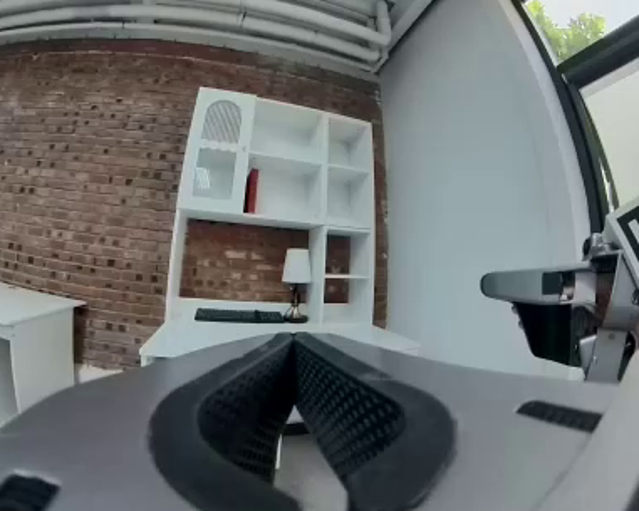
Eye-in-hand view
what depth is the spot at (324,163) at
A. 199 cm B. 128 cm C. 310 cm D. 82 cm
B. 128 cm
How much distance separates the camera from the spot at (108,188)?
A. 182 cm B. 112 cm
B. 112 cm
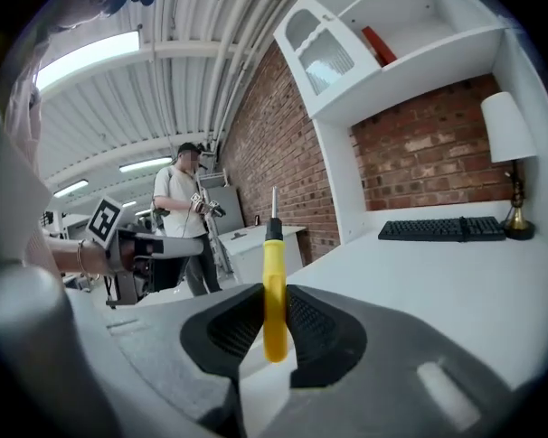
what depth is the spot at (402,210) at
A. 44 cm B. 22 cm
A. 44 cm
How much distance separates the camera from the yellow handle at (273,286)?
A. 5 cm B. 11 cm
B. 11 cm
